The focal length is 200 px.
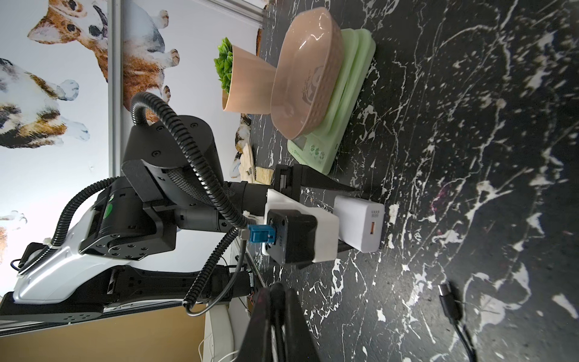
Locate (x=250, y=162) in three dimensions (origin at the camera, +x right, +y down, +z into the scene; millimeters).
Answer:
(-100, -63, 652)

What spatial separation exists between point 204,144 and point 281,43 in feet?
1.555

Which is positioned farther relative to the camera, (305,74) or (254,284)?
(254,284)

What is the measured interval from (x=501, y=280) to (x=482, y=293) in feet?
0.050

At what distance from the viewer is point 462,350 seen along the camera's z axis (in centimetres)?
15.4

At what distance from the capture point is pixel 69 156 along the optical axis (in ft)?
2.000

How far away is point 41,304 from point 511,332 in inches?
19.84

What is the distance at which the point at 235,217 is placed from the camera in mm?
135

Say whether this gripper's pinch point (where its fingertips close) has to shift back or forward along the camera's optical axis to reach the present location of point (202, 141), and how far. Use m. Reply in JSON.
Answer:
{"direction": "forward", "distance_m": 0.056}

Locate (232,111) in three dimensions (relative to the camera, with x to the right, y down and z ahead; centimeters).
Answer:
(-11.9, -16.4, 49.3)

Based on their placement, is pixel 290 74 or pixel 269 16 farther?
pixel 269 16

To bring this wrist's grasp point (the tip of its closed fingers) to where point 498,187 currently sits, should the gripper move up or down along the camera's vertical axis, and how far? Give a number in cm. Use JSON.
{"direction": "up", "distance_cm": 4.8}

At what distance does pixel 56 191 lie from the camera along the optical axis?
0.615m

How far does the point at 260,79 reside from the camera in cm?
46.2

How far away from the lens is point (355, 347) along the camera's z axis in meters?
0.247

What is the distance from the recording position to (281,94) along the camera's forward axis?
34.7cm

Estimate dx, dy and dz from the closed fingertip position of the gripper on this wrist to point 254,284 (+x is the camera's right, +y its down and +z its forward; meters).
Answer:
(-0.074, 0.212, 0.471)

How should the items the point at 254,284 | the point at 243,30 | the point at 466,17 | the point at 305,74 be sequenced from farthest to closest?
1. the point at 243,30
2. the point at 254,284
3. the point at 305,74
4. the point at 466,17

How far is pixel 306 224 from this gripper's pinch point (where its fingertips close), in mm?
40

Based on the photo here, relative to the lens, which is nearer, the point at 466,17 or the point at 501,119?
the point at 501,119

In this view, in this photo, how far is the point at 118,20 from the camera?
57.5 cm

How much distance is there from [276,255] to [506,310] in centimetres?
15.7

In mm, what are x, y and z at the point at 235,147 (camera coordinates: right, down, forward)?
(-181, -132, 795)

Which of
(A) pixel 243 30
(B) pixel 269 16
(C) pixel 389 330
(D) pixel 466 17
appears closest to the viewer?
(D) pixel 466 17

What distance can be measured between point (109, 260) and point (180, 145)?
0.178m

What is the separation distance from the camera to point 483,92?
15.1cm

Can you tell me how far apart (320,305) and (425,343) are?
15.7 centimetres
